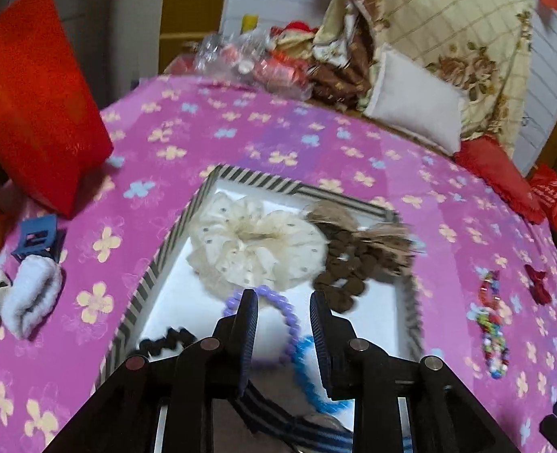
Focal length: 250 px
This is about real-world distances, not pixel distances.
The distance separating the spot at pixel column 422, row 168 and the spot at pixel column 165, row 342 is roughly 57.2 centimeters.
The distance from the camera to the spot at pixel column 351, row 252 is 23.2 centimeters.
The range from the camera to the spot at pixel column 453, row 338 is 20.4 centimeters.
Ranking the spot at pixel column 411, row 200 and the spot at pixel column 348, row 51 by depth, the farther comes out as the spot at pixel column 348, row 51.
From the camera, the spot at pixel column 80, row 196 is more distant than the spot at pixel column 165, row 342 by 9.5 centimeters.
The camera sees the spot at pixel column 422, row 168 at a depth of 48.6 centimeters.
In the real scene, the spot at pixel column 80, row 196 and the spot at pixel column 351, row 252 are separated by 33.9 centimeters, point to point.
